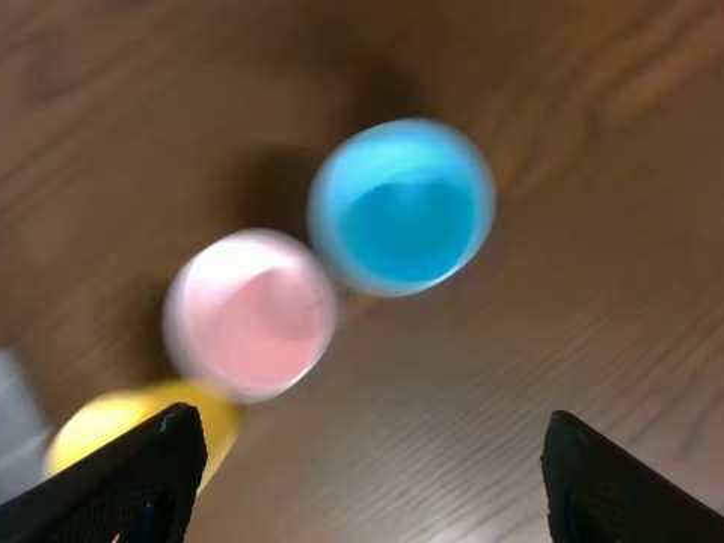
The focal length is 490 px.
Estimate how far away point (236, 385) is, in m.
0.23
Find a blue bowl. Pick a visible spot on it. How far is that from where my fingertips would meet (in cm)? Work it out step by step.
Where the fingertips would meet: at (365, 449), depth ≈ 9.5 cm
Blue bowl: at (403, 193), depth ≈ 23.3 cm
Forward = object depth − fingertip depth = 23.3 − 9.5 = 13.8 cm
Right of the fingertips ≈ 1.8 cm
Down from the fingertips ≈ -7.1 cm
Distance = √(forward² + right² + down²) = √(13.8² + 1.8² + (-7.1)²) = 15.6 cm
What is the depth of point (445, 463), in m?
0.30
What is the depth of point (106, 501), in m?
0.06
